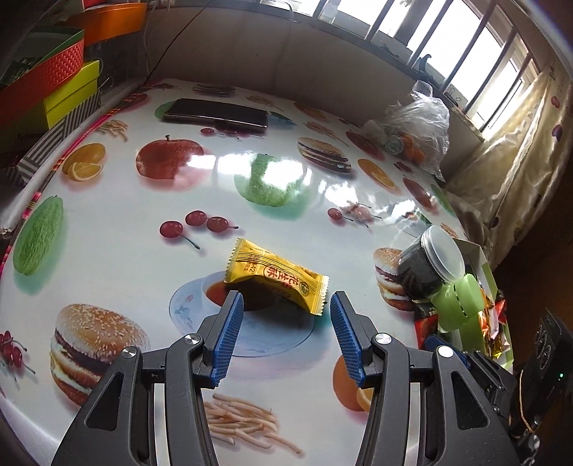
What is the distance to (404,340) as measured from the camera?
184 millimetres

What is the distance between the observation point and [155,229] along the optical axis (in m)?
0.166

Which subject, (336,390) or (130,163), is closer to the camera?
(336,390)

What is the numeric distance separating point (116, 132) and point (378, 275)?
0.385 metres

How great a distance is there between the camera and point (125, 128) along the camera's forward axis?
22.2 centimetres

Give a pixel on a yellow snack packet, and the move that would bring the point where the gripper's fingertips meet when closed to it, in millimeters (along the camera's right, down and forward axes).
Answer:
(275, 275), offset (-6, -10, 28)

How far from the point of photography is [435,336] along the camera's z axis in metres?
0.169

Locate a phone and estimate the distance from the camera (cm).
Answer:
(218, 112), 28.9 cm

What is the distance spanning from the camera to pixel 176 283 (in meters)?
0.149

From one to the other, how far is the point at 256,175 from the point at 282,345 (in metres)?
0.180

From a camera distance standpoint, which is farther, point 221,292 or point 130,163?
point 130,163

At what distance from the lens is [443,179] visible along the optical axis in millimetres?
432

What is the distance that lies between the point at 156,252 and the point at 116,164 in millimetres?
134

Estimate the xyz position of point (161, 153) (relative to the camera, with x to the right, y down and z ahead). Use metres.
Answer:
(-0.144, -0.102, 0.215)

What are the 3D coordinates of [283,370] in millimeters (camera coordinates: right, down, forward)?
(-1, 93, 139)

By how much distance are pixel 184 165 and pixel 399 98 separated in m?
0.570

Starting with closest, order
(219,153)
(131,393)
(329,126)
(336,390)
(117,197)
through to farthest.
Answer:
(131,393), (336,390), (117,197), (219,153), (329,126)

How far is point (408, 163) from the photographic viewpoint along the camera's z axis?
0.467 meters

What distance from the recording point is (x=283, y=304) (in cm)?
16.9
